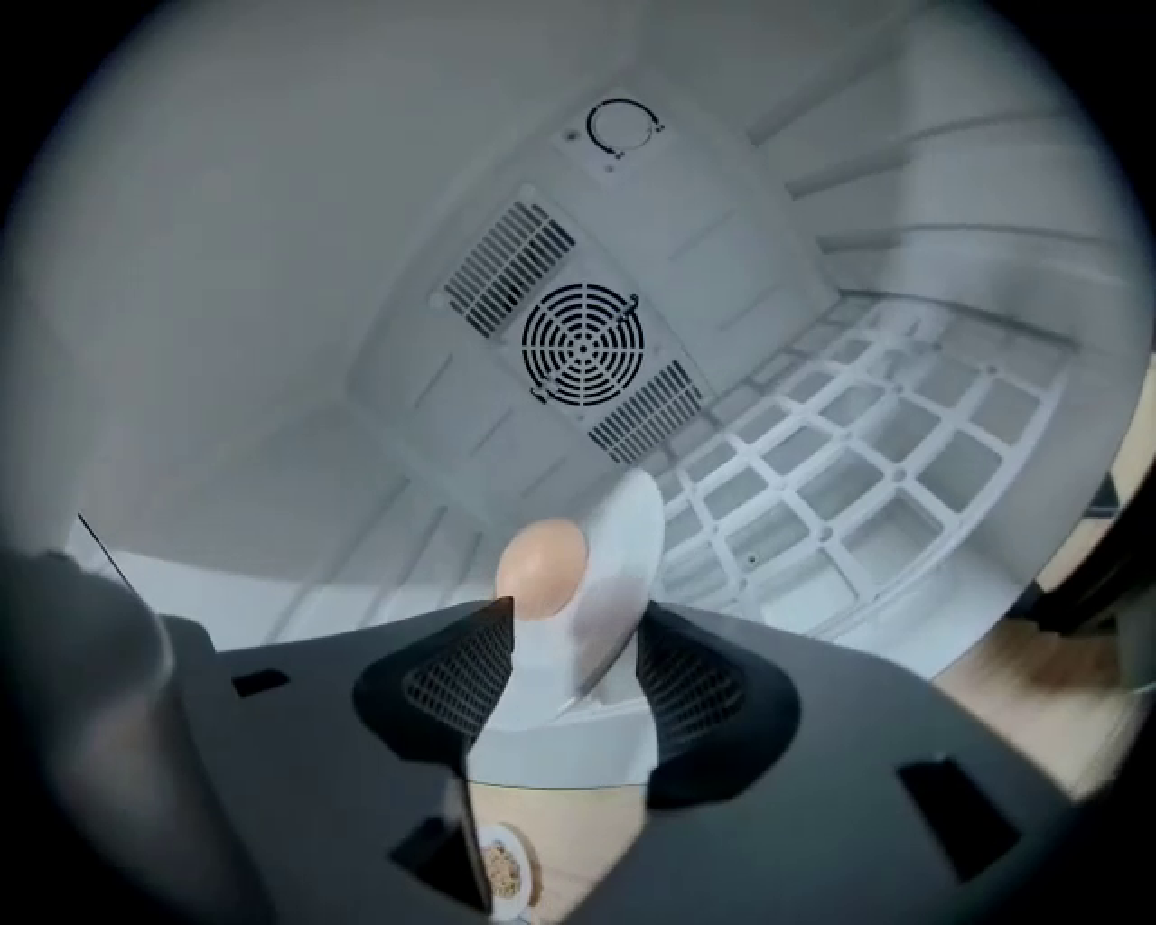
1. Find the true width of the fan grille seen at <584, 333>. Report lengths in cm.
8.1
